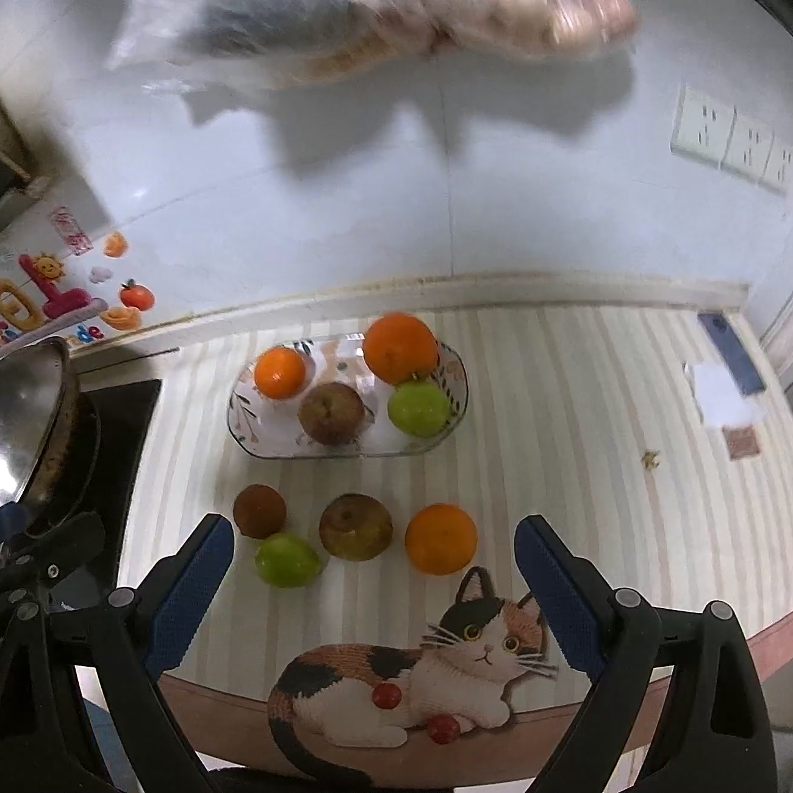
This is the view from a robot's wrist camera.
**Question:** Does the right half of the photo contain more or less of the brown fruit at (260, 511) than the left half?
**Answer:** less

**Question:** Compared with the right side of the image, does the left side show less or more of the patterned oval plate at (247, 434)?
**Answer:** more

**Question:** Does the brown fruit at (260, 511) fall inside the right half of the frame?
**Answer:** no

